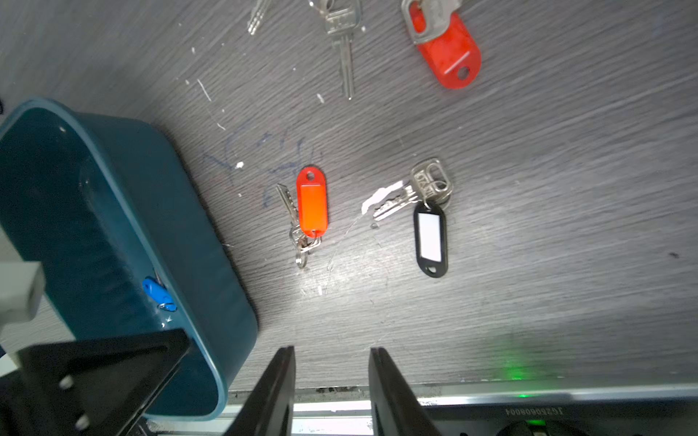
Tell me how far it is between the table @ (566, 150) and the black-tagged key @ (430, 241). Reply in plain English.
Close to 8.2 centimetres.
Tell me how far it is between the orange-tagged key @ (311, 204) and the surface at (55, 205). Reply in plain English.
Close to 24.3 centimetres.
Tell me how far it is between the surface at (360, 63) and the surface at (241, 311). Reply in plain English.
Close to 20.3 centimetres.
Tell me how far it is between the surface at (418, 282) and the surface at (408, 88). Reply in plain English.
Close to 12.1 centimetres.
Tell me how far it is between the surface at (217, 250) and the surface at (582, 36). Reply in plain English.
Close to 26.2 centimetres.
Depth to the table @ (566, 150), please. Reply in plain English.
The camera is 12.8 centimetres from the table @ (566, 150).
